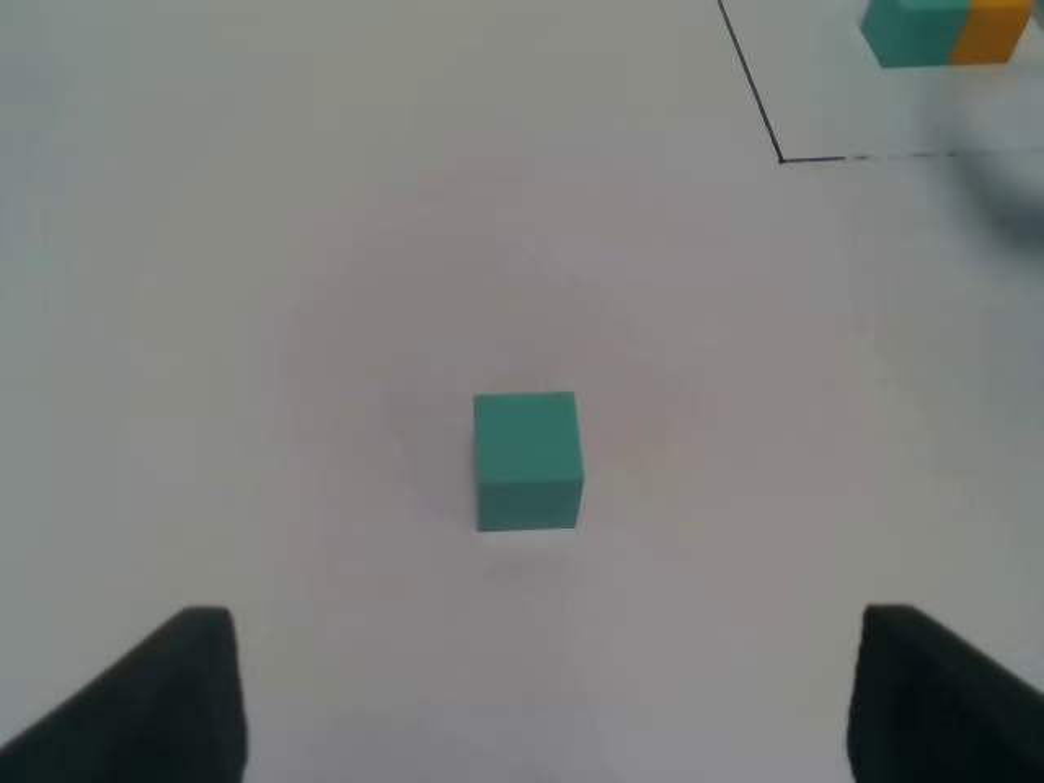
the matte teal-green cube at [527, 433] width: 1.4 inches.
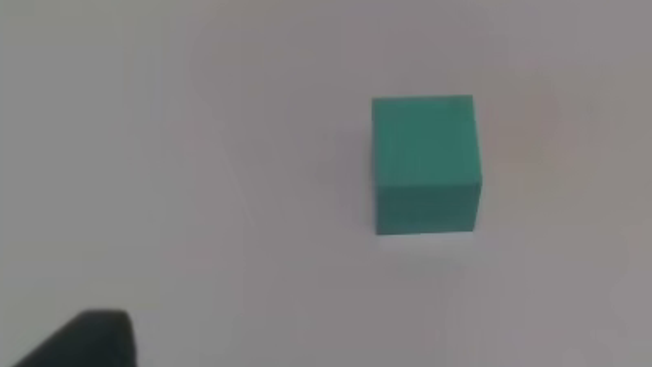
the teal cube at [426, 136] width: 1.4 inches.
